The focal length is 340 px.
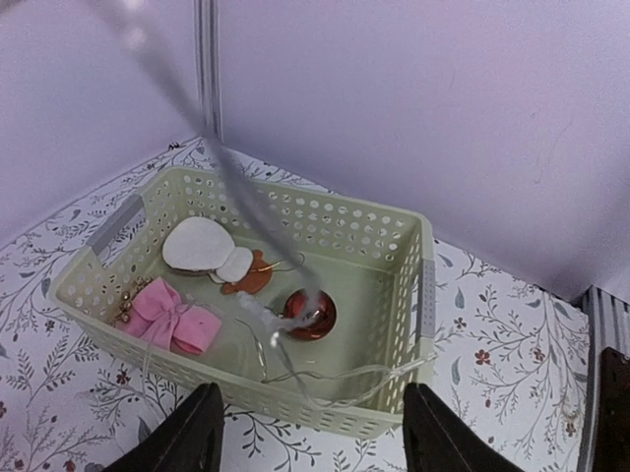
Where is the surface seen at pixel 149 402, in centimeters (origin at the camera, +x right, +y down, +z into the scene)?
(-13.7, 14.4, 23.4)

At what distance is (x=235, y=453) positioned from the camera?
0.703 feet

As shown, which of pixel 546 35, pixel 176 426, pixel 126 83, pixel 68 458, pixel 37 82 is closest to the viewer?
pixel 176 426

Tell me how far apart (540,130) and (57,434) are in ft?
1.948

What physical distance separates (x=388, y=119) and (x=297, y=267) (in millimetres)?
245

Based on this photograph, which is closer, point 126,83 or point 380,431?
point 380,431

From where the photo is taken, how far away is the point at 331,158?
0.536 m

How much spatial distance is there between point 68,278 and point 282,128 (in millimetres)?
424

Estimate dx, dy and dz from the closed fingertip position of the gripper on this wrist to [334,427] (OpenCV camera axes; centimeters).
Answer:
(1.6, 9.1, 12.3)

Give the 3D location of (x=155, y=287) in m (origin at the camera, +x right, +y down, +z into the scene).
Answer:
(-0.153, 0.055, 0.300)

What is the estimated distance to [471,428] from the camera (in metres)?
0.237

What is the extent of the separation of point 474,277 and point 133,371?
38.5 cm

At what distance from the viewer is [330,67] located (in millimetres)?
447

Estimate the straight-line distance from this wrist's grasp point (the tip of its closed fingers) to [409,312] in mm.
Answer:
192

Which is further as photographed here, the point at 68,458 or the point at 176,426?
the point at 68,458

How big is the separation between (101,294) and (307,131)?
394mm

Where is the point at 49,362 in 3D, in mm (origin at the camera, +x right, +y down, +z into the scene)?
(-254, 127, 239)

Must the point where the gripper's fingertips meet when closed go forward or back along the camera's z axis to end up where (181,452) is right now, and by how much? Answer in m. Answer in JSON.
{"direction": "back", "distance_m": 0.032}

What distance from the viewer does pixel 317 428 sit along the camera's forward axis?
0.754 ft

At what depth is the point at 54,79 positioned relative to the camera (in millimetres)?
336

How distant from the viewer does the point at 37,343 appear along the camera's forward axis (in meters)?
0.250

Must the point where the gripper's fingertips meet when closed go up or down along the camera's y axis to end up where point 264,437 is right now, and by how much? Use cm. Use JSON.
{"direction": "down", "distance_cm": 10.9}

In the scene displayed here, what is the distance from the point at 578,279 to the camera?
38.8 cm

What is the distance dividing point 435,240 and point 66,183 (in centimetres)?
55.4

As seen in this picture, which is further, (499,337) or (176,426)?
(499,337)

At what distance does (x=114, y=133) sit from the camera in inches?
18.42

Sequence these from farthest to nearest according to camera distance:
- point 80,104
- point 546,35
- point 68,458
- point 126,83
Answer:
point 126,83
point 80,104
point 546,35
point 68,458
